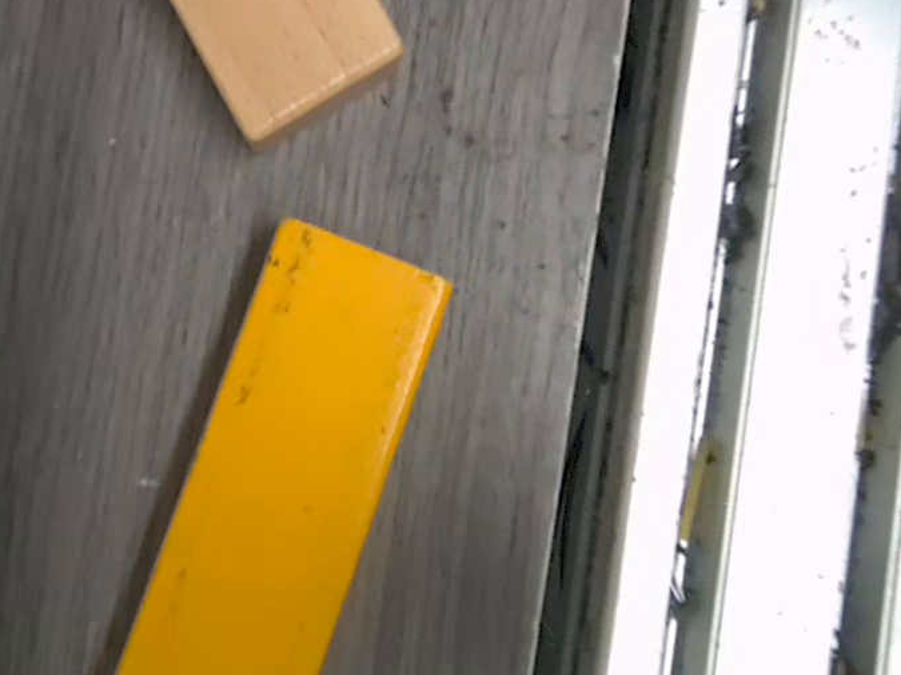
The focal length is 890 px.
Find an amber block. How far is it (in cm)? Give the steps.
Location: (264, 550)
Opposite edges: (171, 516), (354, 580)
Size in the image = √((354 − 171)² + (580 − 516)²) = 194 px
Physical size ≈ 3.0 cm
Distance = focal length × physical size ÷ size in the image = 890 × 3.0 ÷ 194 = 13.8 cm
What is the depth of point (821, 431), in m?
0.159
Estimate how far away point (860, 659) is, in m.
0.157
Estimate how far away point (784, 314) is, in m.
0.160
